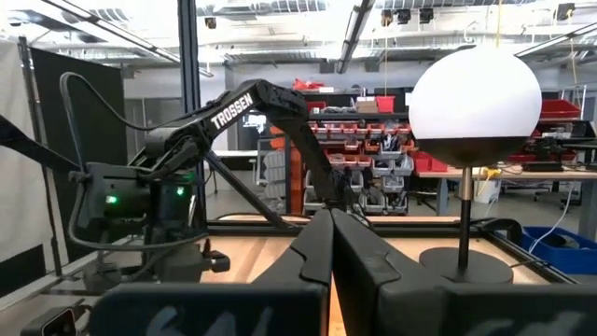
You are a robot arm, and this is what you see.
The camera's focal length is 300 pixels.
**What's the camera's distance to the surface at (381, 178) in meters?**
2.30 meters

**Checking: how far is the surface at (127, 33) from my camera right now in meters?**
4.23 meters

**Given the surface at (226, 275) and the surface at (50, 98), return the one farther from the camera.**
the surface at (50, 98)

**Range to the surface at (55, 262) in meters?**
2.25 meters

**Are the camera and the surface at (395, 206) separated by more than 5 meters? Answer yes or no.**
no

